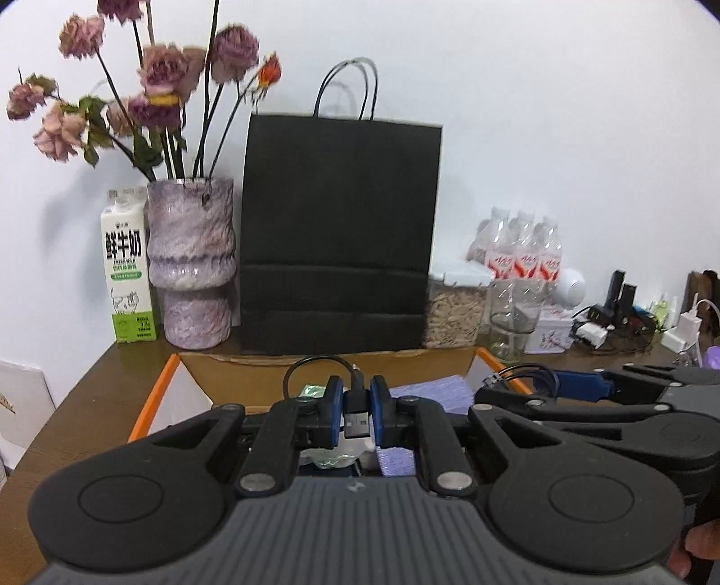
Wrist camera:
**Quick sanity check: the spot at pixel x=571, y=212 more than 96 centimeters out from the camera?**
no

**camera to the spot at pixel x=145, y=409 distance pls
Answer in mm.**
212 millimeters

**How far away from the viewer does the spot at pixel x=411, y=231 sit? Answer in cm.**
43.2 centimeters

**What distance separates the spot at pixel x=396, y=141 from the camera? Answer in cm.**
39.4 centimeters

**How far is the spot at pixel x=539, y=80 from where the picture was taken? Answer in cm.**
47.9 centimeters

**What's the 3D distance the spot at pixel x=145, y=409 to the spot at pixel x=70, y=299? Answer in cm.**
50.3 centimeters

